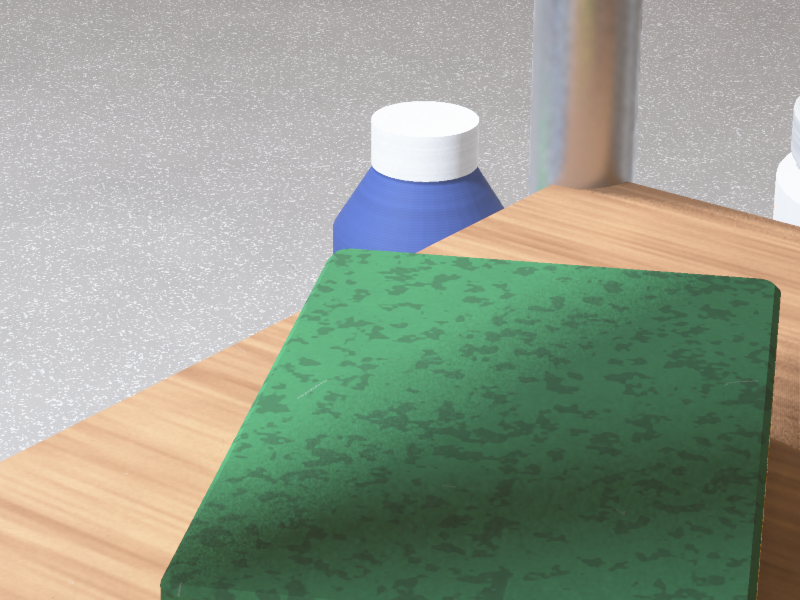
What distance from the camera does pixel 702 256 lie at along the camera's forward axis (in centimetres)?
45.2

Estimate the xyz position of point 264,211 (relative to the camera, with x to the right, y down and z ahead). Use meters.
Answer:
(-0.050, -0.033, 0.908)

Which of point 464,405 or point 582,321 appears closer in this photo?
point 464,405

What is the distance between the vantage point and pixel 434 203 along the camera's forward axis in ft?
2.228

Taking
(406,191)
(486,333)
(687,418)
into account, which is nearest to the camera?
(687,418)

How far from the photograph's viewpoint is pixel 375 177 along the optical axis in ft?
2.256

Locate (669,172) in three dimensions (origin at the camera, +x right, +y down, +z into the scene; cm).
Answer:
(10.4, -4.9, 94.9)

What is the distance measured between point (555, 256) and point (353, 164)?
507mm

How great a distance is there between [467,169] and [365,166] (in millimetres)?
271

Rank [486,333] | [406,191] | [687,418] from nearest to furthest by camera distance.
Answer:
1. [687,418]
2. [486,333]
3. [406,191]

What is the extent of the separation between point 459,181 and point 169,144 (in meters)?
0.311

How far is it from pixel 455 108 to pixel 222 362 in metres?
0.298

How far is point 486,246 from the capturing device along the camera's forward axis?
0.456m

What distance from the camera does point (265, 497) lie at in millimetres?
310

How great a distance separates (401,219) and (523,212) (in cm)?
20.9

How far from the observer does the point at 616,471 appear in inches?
12.50

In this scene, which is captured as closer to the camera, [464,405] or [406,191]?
[464,405]

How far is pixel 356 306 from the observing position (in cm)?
36.5

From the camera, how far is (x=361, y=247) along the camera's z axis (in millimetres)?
683

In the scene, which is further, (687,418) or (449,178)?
(449,178)

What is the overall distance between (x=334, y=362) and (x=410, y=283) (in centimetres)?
3.0

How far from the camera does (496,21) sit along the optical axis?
112.5 cm

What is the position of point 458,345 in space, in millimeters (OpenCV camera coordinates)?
(8, 7, 353)
